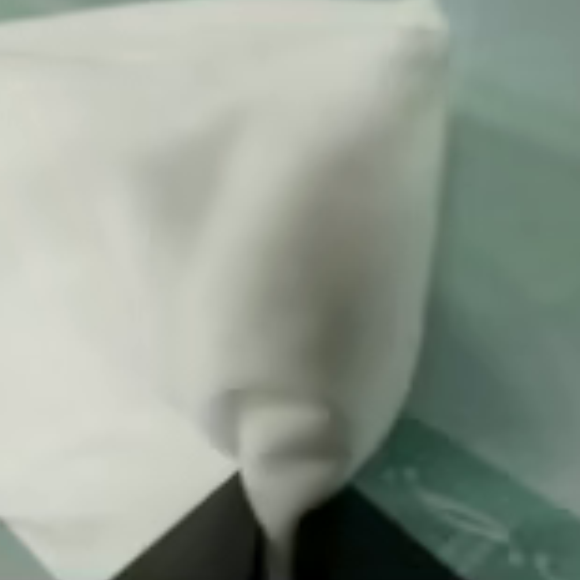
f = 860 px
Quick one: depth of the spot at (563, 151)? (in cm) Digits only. 15.1
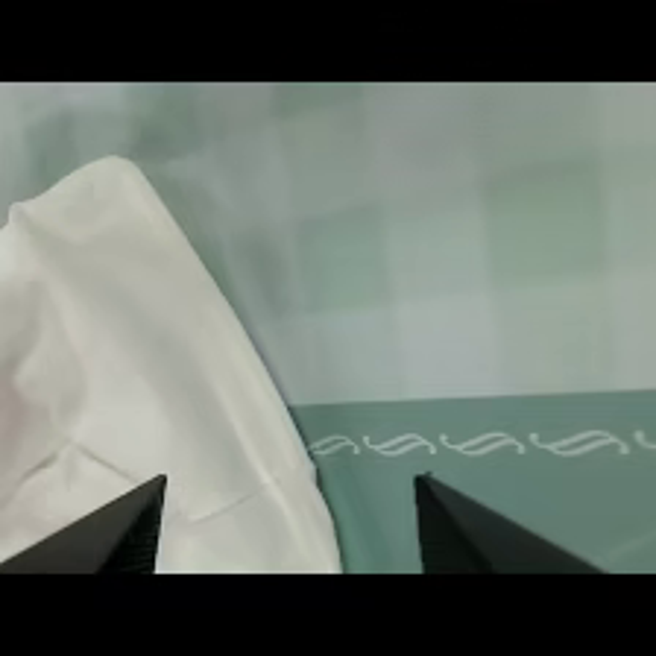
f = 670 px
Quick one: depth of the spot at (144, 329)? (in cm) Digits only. 33.5
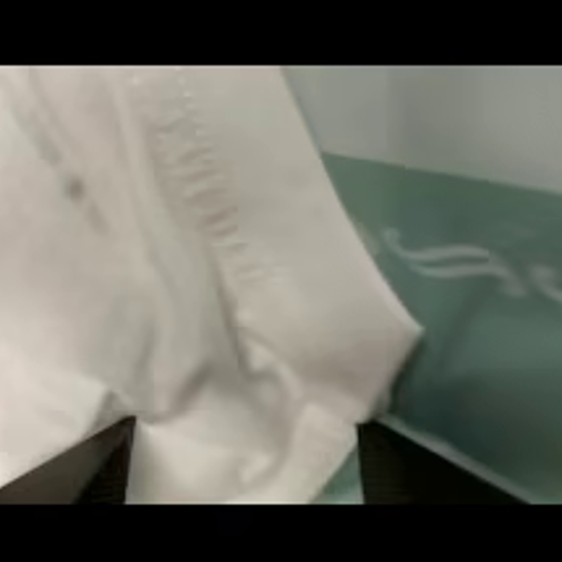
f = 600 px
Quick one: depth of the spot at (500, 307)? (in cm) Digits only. 11.8
